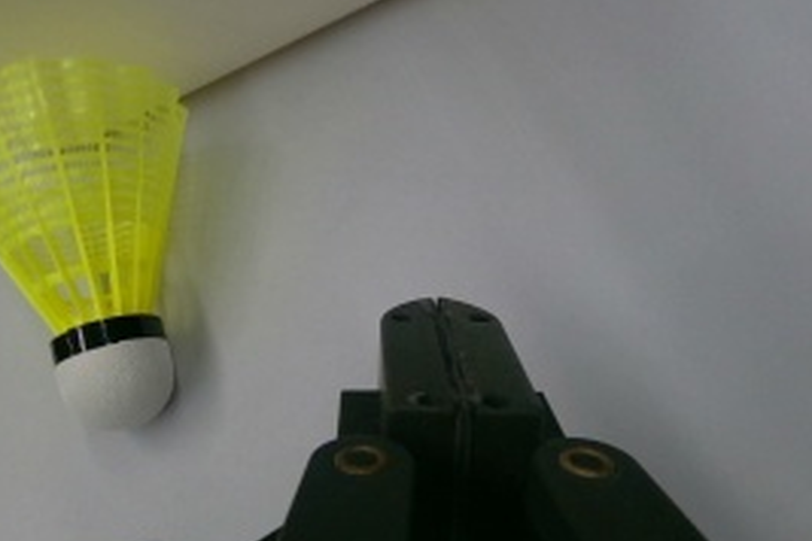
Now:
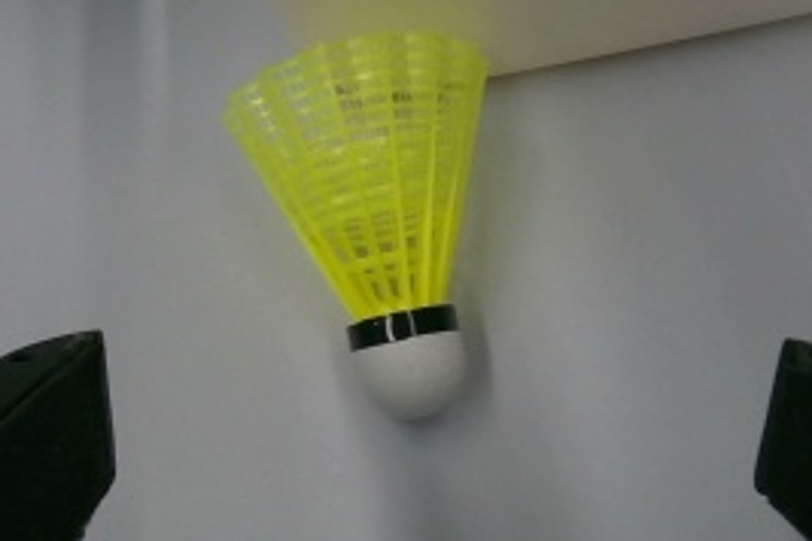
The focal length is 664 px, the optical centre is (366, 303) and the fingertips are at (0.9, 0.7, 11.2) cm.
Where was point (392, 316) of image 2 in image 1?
[82, 327]
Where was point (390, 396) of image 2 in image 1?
[85, 407]
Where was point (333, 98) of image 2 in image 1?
out of view
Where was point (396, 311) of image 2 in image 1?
[87, 322]
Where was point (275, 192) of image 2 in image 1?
out of view
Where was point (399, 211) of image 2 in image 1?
[75, 224]
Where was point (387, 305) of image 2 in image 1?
[79, 317]
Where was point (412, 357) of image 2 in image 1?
[105, 366]
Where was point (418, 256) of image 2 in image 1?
[105, 268]
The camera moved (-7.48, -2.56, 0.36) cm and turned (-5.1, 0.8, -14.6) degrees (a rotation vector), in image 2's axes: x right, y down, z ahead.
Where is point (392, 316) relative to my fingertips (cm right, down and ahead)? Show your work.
In image 1: (82, 327)
Lens distortion: small
Corrected for the turn = (82, 327) rotated by (5.1, -0.8, 14.6) degrees = (80, 194)
Disparity in x = 80 - 392 = -312 px
Pixels from centre = 80 - 366 = -286 px
Depth = (focal length * move right - pixels from centre * move ahead) / disparity = (664 * (-7.48) - (-286) * 0.36) / (-312) = (-4966.72 - (-102.96)) / (-312) = -4863.76 / (-312) = 15.6 cm
Right of the camera = (x - centre x) * depth / focal length = (392 - 366) * 15.6 / 664 = 0.6 cm
Down from the camera = (y - centre y) * depth / focal length = (316 - 303) * 15.6 / 664 = 0.3 cm
Offset = (right, down, depth) - fingertips = (0.6, 0.3, 15.6) - (0.9, 0.7, 11.2) = (-0.3, -0.4, 4.4) cm
If I closed now, would that point be between the fingertips? no
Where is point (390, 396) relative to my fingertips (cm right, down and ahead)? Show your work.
In image 1: (85, 407)
Lens distortion: small
Corrected for the turn = (85, 407) rotated by (5.1, -0.8, 14.6) degrees = (66, 273)
Disparity in x = 66 - 390 = -324 px
Pixels from centre = 66 - 366 = -300 px
Depth = (focal length * move right - pixels from centre * move ahead) / disparity = (664 * (-7.48) - (-300) * 0.36) / (-324) = (-4966.72 - (-108)) / (-324) = -4858.72 / (-324) = 15.0 cm
Right of the camera = (x - centre x) * depth / focal length = (390 - 366) * 15.0 / 664 = 0.5 cm
Down from the camera = (y - centre y) * depth / focal length = (396 - 303) * 15.0 / 664 = 2.1 cm
Offset = (right, down, depth) - fingertips = (0.5, 2.1, 15.0) - (0.9, 0.7, 11.2) = (-0.4, 1.4, 3.8) cm
If I closed now, would that point be between the fingertips? no
